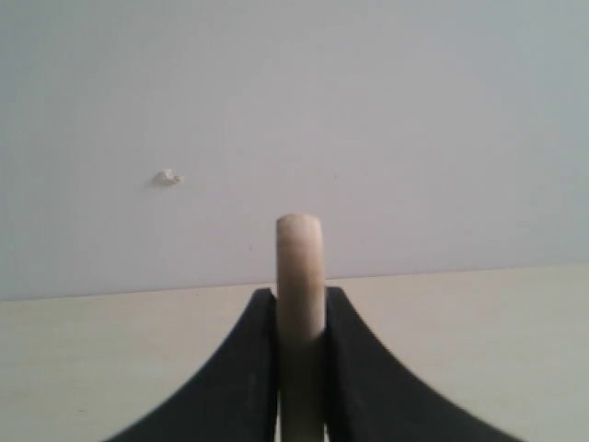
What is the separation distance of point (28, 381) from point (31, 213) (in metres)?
0.152

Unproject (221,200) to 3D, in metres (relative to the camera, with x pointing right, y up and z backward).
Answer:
(-0.073, 0.000, -0.462)

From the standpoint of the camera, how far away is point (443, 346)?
1.392 ft

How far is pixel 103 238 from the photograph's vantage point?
0.448 metres

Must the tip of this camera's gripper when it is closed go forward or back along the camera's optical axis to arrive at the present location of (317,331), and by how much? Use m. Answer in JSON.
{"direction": "back", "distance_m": 0.026}

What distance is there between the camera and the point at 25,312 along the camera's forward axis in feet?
1.409

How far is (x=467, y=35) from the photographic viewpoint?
0.455 m

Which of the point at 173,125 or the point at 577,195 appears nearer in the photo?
the point at 173,125

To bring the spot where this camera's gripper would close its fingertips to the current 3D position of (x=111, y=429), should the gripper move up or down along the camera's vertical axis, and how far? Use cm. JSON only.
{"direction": "down", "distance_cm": 12.5}

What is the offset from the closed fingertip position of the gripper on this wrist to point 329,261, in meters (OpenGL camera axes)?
(0.041, -0.038, -0.401)

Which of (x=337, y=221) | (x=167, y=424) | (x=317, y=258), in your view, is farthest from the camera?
(x=337, y=221)

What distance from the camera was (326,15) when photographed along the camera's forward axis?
16.35 inches

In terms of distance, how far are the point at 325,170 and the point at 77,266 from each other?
0.267m

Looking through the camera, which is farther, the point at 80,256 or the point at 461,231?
the point at 461,231

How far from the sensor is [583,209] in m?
0.579

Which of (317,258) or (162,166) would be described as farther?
(162,166)

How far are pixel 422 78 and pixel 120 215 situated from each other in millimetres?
331

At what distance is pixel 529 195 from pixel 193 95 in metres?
0.409

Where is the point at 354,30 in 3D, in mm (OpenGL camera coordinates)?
(58, 159, -427)

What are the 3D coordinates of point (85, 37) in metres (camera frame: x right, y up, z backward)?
(-0.172, 0.135, -0.378)

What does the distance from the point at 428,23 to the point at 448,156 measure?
5.63 inches

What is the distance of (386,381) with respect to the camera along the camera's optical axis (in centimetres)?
7.4

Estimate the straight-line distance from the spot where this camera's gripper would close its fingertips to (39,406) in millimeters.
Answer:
301

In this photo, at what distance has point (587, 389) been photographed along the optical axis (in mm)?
379

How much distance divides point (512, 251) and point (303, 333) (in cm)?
56.0

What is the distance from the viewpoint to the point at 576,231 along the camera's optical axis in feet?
1.936

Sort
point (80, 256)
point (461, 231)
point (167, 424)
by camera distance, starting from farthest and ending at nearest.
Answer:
point (461, 231), point (80, 256), point (167, 424)
